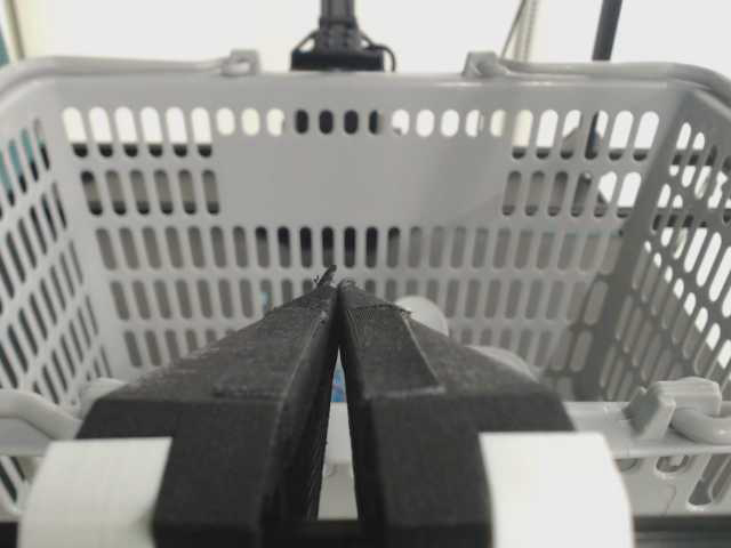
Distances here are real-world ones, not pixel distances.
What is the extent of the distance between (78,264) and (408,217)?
23.7 cm

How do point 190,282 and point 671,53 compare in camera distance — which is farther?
point 671,53

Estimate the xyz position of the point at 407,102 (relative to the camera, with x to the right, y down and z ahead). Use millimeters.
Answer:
(33, -101, 440)

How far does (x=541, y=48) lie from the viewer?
1016 millimetres

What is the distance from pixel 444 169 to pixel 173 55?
626mm

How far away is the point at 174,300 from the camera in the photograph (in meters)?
0.537

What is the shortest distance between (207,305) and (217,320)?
0.035m

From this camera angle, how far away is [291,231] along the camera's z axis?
510 mm

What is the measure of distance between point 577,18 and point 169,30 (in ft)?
1.827

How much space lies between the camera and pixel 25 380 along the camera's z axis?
41.2cm

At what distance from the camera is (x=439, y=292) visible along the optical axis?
1.777 ft

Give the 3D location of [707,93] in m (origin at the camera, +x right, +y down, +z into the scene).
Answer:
(0.213, -0.106, 0.433)

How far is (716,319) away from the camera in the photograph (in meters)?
0.418

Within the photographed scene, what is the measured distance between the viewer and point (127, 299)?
20.90 inches

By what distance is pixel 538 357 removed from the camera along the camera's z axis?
0.571m

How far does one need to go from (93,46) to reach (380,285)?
66.2 centimetres

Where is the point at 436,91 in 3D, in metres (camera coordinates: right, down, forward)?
(0.051, -0.106, 0.435)

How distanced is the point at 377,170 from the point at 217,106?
0.114 meters

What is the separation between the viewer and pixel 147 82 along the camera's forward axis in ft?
1.421

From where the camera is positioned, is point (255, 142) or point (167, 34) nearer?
point (255, 142)
